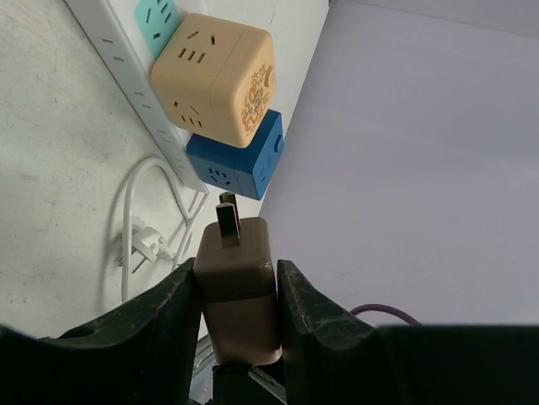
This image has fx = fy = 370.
1. Pushing the power strip leftward: does that bring it nearer the image centre? Format: JSON
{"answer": "no"}
2. To crop the plug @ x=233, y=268 out of this picture while leaving the power strip in, which edge, right or left, should the crop come from? Format: JSON
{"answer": "right"}
3. In a re-render with exponential distance fog, which would show weaker contrast, the blue cube @ x=239, y=170 or the plug? Format: JSON
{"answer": "the blue cube"}
4. Ranking the objects by how close they appear to the image's bottom edge, closest first, does the blue cube @ x=239, y=170 rank above the plug? Format: JSON
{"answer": "no"}
5. Scanning upward from the bottom edge of the image, which of the smooth beige cube @ x=213, y=76 or the plug do you hit first? Format: JSON
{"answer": "the plug"}
